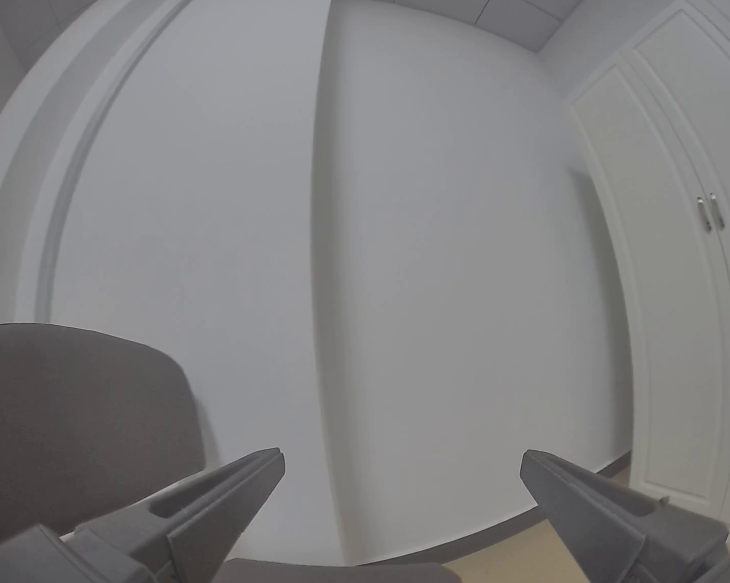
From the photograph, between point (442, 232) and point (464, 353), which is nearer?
point (464, 353)

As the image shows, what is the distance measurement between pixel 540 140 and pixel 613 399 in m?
1.310

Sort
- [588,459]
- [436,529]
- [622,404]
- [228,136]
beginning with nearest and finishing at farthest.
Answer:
[228,136], [436,529], [588,459], [622,404]

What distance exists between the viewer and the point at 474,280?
2.670 ft

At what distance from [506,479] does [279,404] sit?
0.813 metres

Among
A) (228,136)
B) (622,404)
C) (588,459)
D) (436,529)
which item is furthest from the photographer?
(622,404)

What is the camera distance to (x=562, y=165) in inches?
41.36

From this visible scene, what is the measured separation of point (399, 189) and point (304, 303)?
1.914 ft

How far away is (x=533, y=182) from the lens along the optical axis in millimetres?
971

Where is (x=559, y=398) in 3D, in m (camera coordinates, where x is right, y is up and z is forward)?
(0.723, -0.386, 0.765)

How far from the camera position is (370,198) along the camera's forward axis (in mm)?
824

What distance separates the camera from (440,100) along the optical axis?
99.3cm

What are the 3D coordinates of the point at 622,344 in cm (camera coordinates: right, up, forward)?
(121.1, -21.8, 87.3)

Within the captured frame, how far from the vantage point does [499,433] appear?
2.321ft

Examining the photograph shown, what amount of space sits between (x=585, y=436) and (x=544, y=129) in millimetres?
1526

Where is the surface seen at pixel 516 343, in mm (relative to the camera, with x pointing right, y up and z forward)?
(512, -169, 786)

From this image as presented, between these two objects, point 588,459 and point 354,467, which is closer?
point 354,467

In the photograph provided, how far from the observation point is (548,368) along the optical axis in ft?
2.576

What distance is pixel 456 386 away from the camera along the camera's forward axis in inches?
28.58

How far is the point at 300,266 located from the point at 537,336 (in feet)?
2.714

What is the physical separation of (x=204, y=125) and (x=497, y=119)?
1177 millimetres

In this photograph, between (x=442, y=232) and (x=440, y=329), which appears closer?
(x=440, y=329)

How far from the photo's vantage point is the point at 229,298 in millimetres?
422
